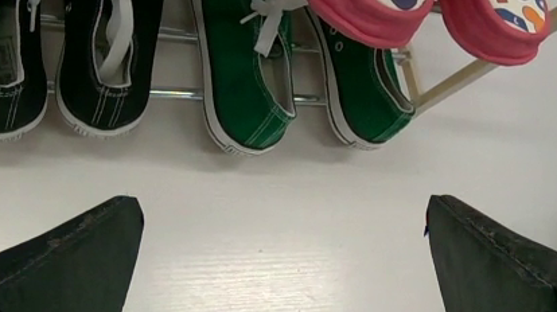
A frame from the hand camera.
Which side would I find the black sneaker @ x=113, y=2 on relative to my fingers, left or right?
left
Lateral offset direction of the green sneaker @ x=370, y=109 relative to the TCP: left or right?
right
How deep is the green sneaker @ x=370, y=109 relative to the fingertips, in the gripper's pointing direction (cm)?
23.2 cm
